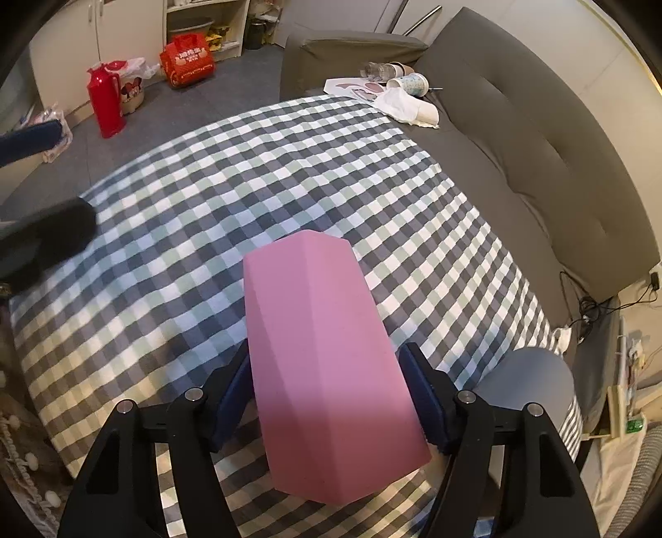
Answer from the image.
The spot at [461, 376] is 0cm above the table.
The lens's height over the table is 13cm.
